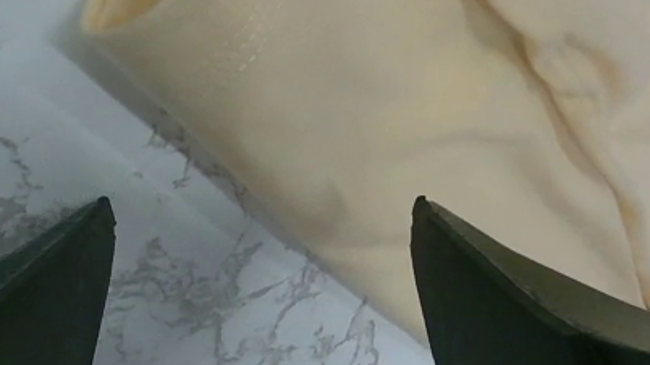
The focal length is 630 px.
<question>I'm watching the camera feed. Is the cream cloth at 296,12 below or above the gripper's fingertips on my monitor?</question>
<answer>Above</answer>
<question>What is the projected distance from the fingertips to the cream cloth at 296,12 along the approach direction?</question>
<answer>3.4 centimetres</answer>
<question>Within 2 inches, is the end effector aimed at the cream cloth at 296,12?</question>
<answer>Yes</answer>
